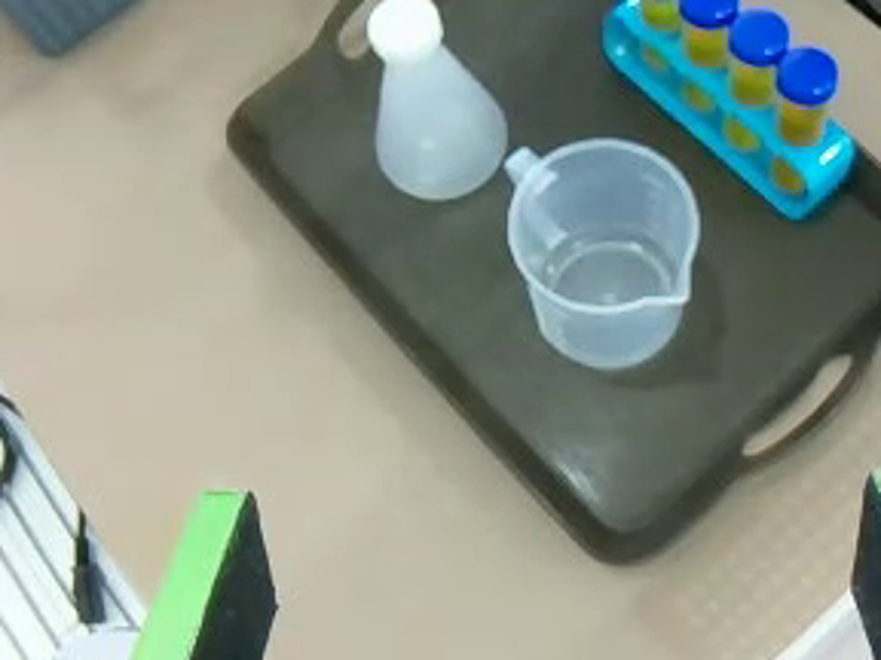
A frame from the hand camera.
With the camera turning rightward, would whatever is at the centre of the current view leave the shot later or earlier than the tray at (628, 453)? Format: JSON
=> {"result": "earlier"}
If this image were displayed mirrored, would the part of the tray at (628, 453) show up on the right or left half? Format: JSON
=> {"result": "left"}
